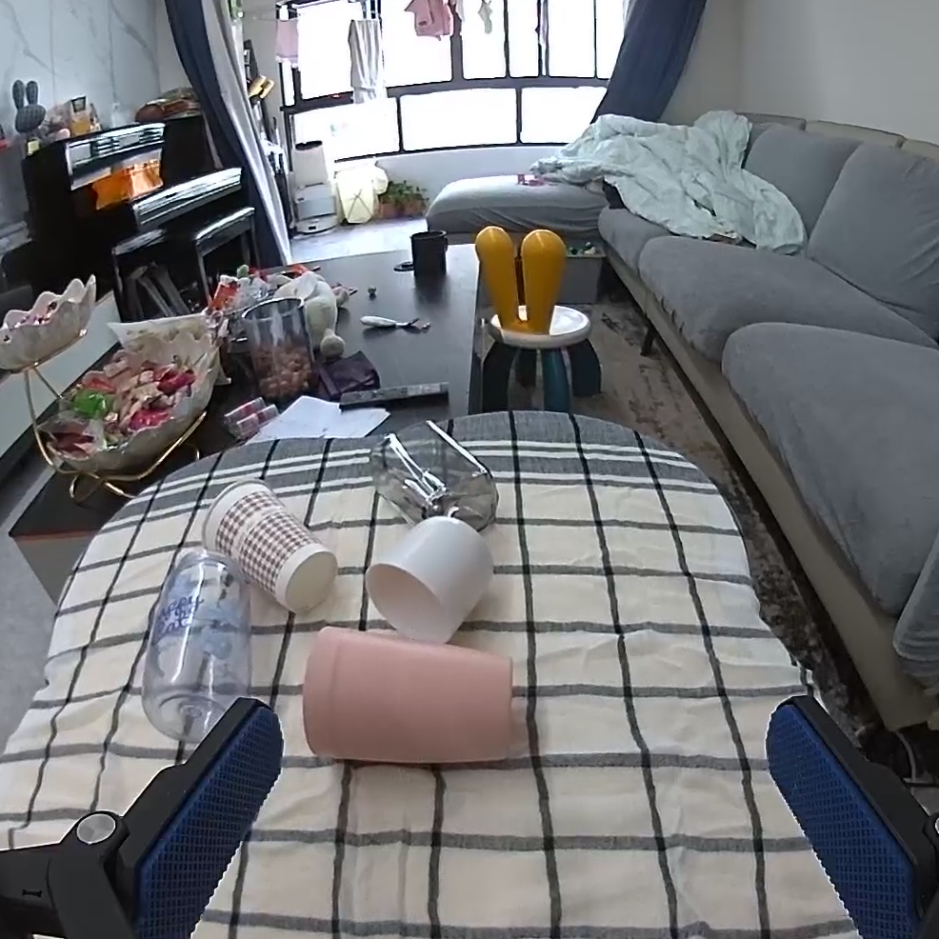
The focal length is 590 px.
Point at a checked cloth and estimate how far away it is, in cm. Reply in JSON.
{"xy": [602, 922], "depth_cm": 24.5}
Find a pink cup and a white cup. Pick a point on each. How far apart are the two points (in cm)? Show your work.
Pink cup: pixel (380, 698), depth ≈ 28.1 cm
White cup: pixel (432, 578), depth ≈ 34.7 cm
Offset in the image plane ≈ 5.9 cm
Depth offset = 34.7 - 28.1 = 6.6 cm
Total distance = sqrt(offset in the image plane^2 + depth offset^2) = sqrt(5.9^2 + 6.6^2) = 8.9 cm
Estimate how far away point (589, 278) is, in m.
2.220
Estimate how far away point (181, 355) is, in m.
0.758
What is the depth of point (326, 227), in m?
3.981
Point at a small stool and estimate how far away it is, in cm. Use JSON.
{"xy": [570, 325], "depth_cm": 142.5}
